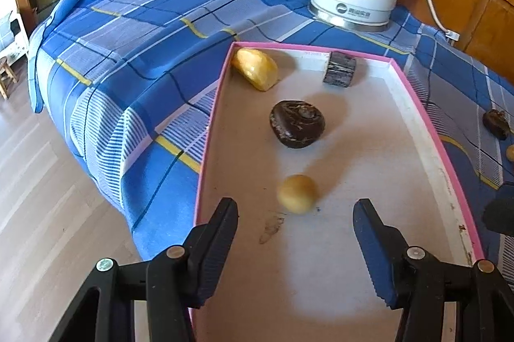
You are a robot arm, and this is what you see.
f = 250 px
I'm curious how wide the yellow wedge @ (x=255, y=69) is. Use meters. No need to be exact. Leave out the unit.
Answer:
0.03
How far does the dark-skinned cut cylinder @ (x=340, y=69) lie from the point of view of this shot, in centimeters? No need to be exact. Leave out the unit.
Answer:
24
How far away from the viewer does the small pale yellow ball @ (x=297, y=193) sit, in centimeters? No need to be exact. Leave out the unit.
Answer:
16
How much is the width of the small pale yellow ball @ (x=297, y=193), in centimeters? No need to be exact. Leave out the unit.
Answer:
3
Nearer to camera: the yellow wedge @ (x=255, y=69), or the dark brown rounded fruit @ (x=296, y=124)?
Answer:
dark brown rounded fruit
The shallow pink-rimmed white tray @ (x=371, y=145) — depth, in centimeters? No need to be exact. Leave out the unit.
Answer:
22
